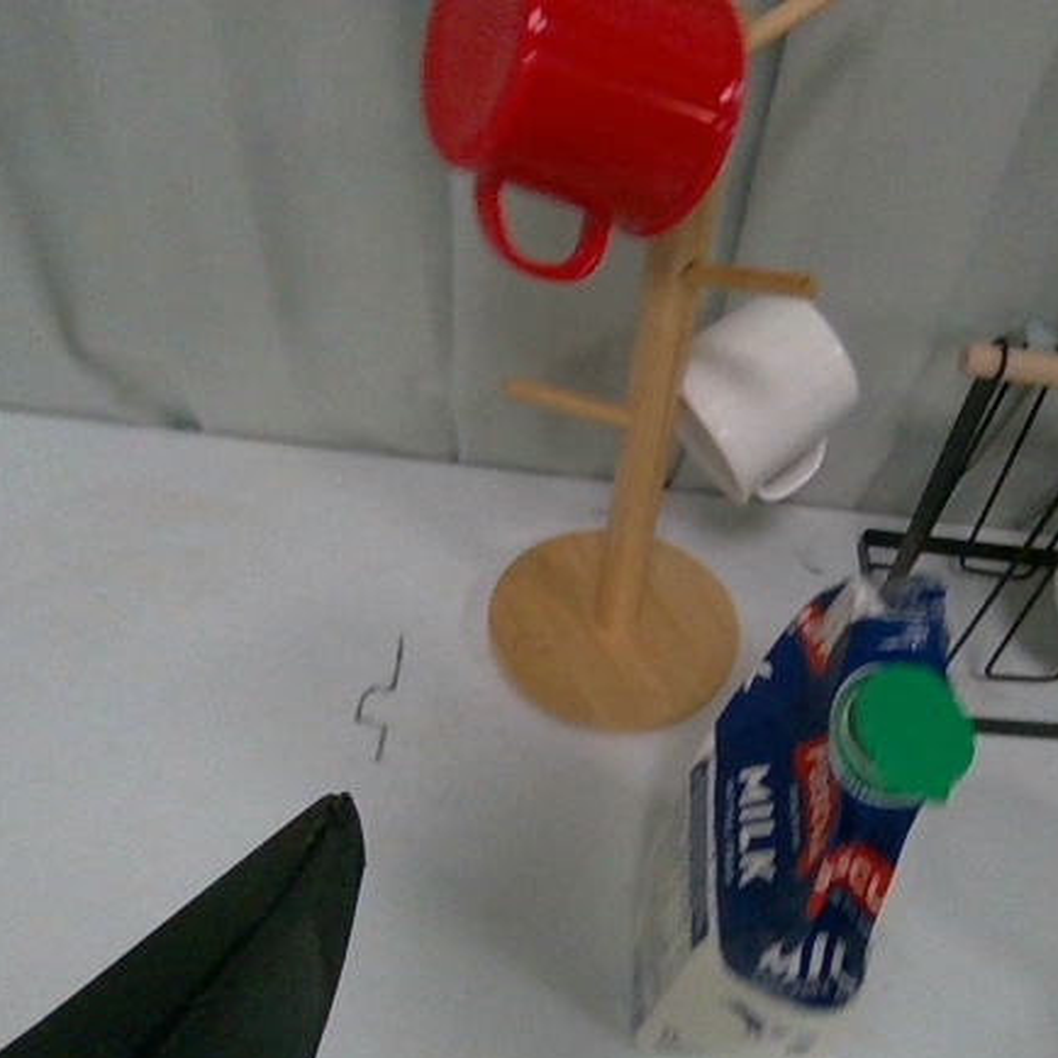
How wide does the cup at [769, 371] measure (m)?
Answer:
Roughly 0.075 metres
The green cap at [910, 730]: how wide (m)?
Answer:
Roughly 0.029 metres
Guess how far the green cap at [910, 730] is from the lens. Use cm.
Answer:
Roughly 21.8 centimetres
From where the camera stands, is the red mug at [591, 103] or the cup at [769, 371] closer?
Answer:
The red mug
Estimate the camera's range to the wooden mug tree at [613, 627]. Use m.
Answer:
Roughly 0.478 metres
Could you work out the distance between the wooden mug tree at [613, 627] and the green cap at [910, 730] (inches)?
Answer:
Roughly 10.7 inches
